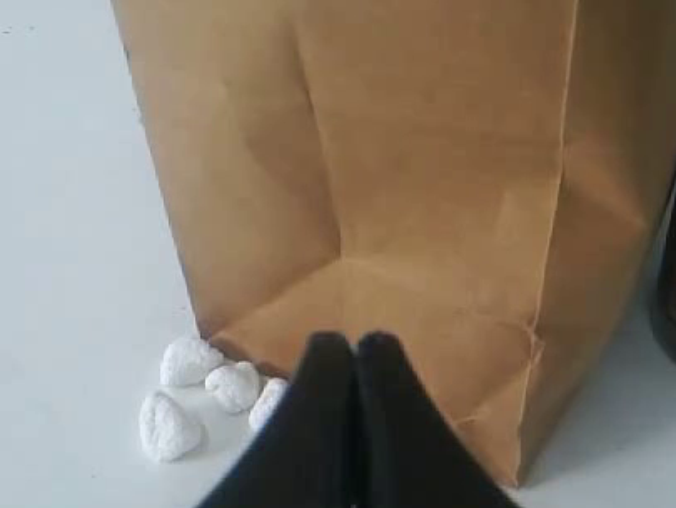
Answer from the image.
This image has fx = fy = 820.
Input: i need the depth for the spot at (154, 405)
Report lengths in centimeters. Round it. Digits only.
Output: 31
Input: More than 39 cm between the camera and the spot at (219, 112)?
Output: No.
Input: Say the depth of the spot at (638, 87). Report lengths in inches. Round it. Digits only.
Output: 8
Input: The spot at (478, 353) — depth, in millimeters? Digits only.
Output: 254
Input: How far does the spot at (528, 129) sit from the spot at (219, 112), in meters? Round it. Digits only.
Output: 0.09
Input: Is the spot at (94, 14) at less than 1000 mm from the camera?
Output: Yes.
